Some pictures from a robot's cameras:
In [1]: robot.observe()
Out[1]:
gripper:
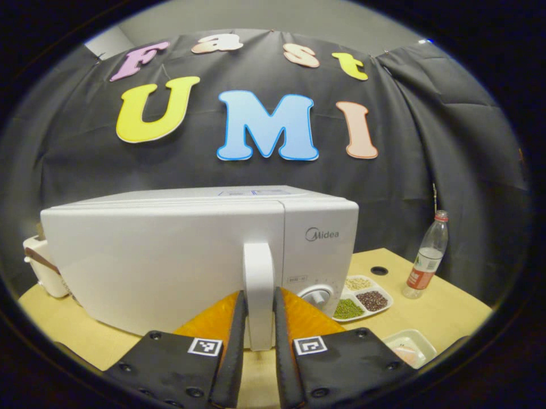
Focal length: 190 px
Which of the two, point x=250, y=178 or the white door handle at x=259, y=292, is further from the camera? The farther one is point x=250, y=178.
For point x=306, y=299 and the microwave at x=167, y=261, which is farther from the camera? Point x=306, y=299.
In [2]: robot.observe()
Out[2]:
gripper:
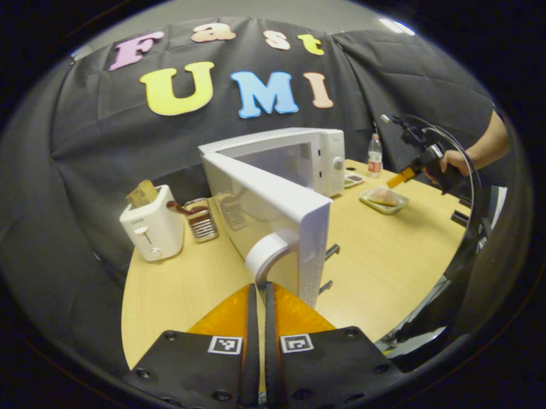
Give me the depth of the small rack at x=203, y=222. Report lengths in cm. Approximately 48.1cm.
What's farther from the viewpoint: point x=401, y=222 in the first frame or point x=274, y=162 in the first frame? Point x=401, y=222 in the first frame.
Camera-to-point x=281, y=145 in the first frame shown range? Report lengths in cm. I'd estimate 57.2cm.
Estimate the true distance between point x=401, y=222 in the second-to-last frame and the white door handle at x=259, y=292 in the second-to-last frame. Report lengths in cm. ~81.7cm
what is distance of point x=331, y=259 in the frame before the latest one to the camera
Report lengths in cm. 15.9cm from the camera.
